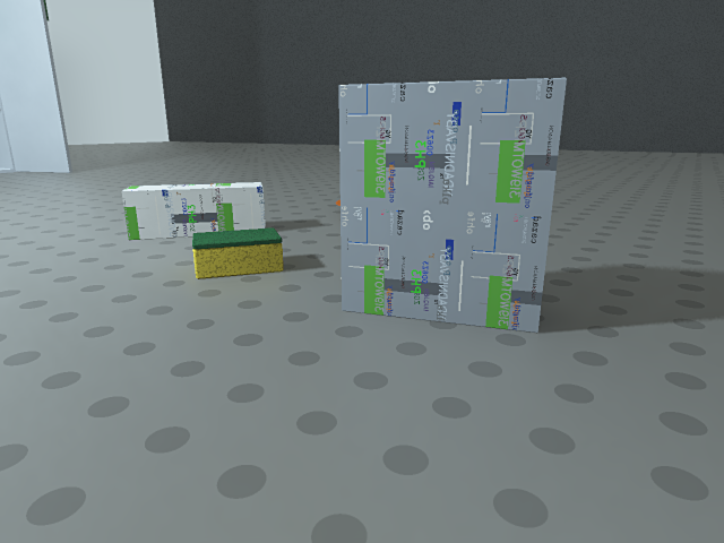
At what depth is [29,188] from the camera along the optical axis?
135.6 cm

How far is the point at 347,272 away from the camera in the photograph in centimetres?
44.1

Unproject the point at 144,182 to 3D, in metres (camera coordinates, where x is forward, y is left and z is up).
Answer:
(1.481, 0.668, 0.273)

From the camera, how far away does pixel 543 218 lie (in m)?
0.379

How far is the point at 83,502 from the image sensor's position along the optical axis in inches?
8.75

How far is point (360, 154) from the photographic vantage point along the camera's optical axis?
1.336 ft

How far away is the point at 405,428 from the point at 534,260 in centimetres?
18.6

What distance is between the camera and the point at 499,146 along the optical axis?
1.228ft

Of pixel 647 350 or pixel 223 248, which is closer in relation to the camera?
pixel 647 350

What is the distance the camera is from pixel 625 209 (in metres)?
0.985

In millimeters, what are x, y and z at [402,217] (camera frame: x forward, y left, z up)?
(412, -34, 45)

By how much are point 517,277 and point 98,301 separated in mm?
396

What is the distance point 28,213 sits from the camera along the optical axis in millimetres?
966

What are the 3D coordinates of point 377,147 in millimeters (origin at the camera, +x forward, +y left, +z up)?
(402, -13, 102)

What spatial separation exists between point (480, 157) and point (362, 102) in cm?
10.5

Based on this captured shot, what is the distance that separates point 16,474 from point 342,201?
29.0cm

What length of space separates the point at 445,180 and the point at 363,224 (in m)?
0.079

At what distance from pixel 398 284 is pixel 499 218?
102mm

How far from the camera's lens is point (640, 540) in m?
0.205
